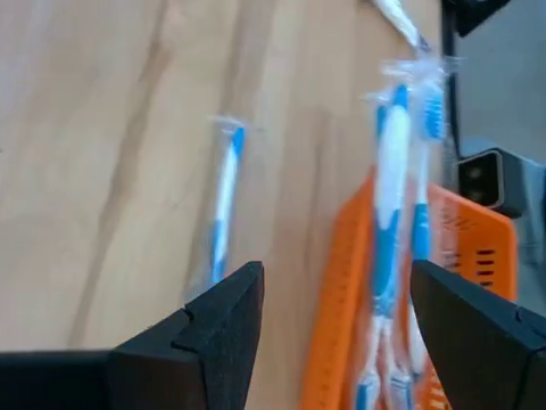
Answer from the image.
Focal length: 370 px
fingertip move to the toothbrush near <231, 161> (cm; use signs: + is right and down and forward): -5, -1, +12
